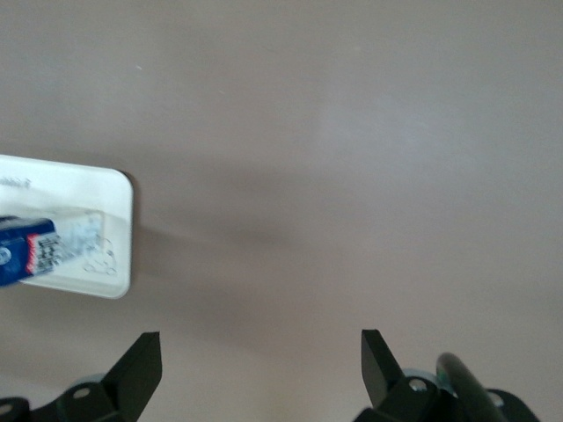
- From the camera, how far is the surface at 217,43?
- Estimated at 49.2 centimeters.
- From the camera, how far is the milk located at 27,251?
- Estimated at 40.9 centimeters.
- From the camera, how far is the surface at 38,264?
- Estimated at 43.1 centimeters.
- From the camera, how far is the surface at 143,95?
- Estimated at 51.8 centimeters.
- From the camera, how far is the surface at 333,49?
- Estimated at 47.5 centimeters.
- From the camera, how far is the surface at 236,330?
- Estimated at 56.9 centimeters.
